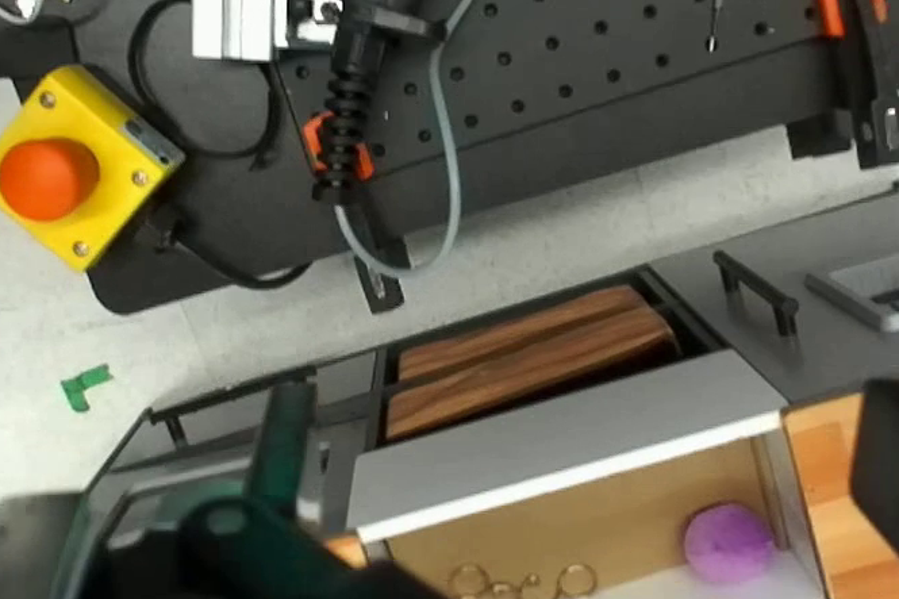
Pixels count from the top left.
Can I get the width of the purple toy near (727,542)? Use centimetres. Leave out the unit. 7.5
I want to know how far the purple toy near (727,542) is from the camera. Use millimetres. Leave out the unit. 821
